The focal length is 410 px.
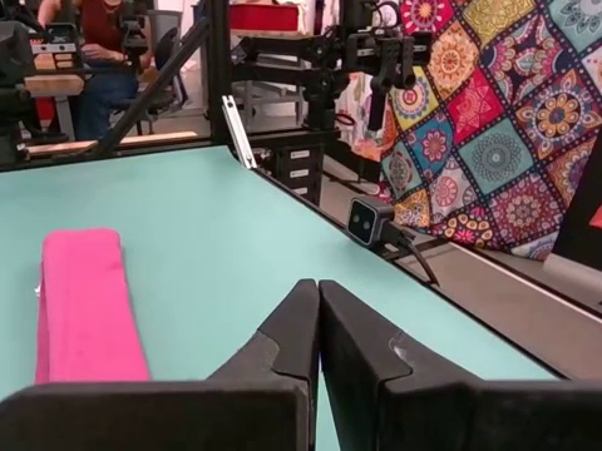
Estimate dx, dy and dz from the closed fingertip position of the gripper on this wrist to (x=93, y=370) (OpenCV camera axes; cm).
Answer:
(-15.5, 8.5, 17.4)

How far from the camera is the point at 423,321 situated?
38.2cm

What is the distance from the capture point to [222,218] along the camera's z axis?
53.4 cm

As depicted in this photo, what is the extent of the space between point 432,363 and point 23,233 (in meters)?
0.53

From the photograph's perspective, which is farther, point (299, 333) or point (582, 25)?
point (582, 25)

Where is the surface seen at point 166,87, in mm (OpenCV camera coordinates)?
(-221, -227, 654)

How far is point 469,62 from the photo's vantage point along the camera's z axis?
136.7cm

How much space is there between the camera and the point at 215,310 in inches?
14.77

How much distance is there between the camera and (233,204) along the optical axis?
57.4 cm

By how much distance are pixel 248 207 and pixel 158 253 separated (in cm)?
16.0

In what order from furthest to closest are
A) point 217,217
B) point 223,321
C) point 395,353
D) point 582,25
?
point 582,25 → point 217,217 → point 223,321 → point 395,353

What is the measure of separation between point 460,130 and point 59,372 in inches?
56.49

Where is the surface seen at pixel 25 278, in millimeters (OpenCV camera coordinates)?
(-275, 53, 388)

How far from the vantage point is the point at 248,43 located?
2.396ft

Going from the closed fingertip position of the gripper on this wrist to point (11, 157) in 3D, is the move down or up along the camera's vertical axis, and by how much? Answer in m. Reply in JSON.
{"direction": "up", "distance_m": 0.126}

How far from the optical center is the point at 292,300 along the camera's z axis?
0.304ft

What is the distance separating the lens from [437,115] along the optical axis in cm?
147.1

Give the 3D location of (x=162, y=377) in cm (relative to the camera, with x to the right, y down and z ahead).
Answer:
(-10.3, 11.3, 29.5)

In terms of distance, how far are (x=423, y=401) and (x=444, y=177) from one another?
1.55m

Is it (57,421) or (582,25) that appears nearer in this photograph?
(57,421)

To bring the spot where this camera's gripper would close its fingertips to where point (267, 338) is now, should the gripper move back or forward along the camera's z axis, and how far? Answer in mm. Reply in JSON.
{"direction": "back", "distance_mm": 38}

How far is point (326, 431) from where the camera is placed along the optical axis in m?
0.27

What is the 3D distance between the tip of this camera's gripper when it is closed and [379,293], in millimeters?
321

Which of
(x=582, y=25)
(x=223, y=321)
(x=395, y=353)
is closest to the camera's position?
(x=395, y=353)

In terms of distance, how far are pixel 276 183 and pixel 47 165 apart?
379 millimetres

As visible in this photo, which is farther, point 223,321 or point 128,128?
point 128,128

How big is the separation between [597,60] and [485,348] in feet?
4.00
